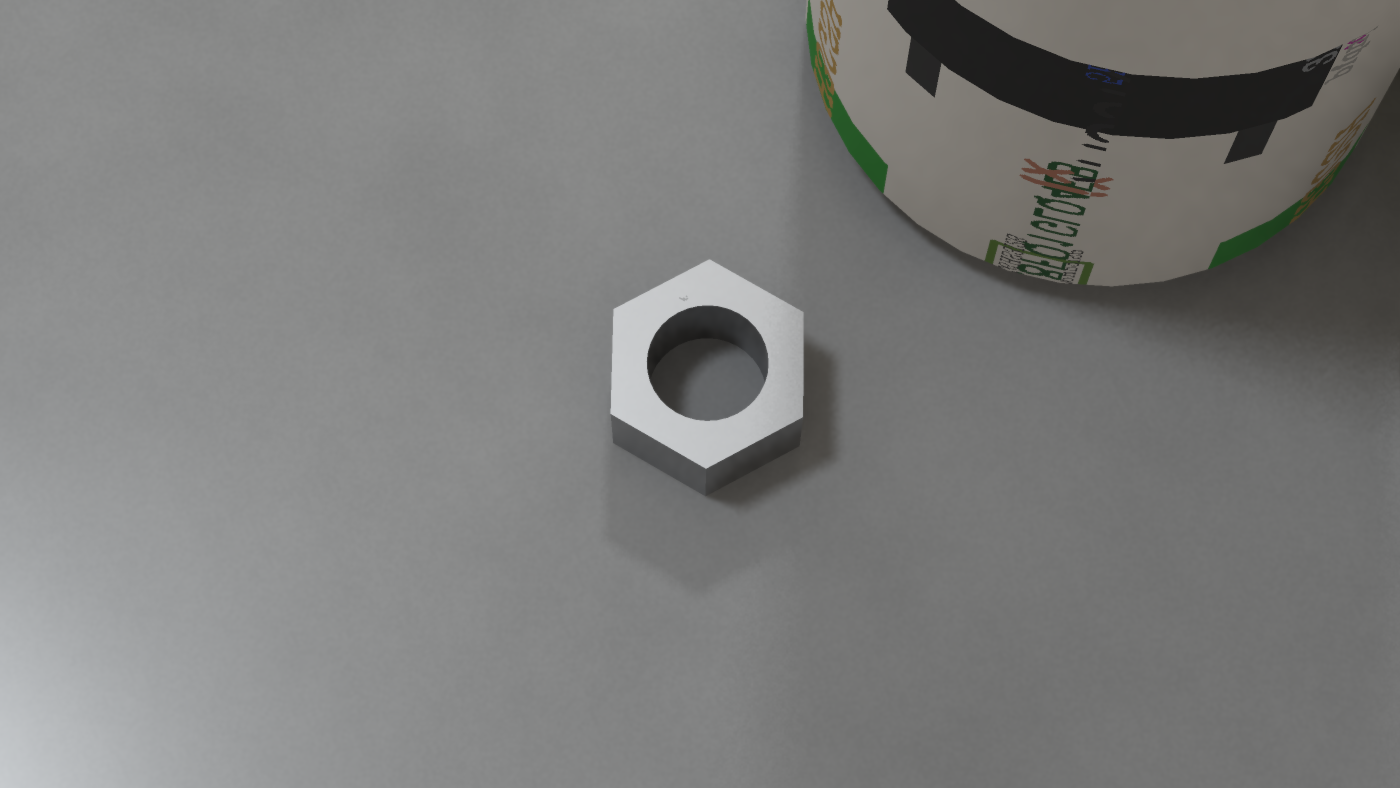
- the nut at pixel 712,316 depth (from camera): 39.8 centimeters
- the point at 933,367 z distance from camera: 40.6 centimeters
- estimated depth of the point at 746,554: 39.8 centimeters
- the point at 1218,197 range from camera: 37.6 centimeters
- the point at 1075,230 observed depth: 38.5 centimeters
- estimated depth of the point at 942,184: 38.9 centimeters
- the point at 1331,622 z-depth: 39.5 centimeters
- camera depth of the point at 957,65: 35.4 centimeters
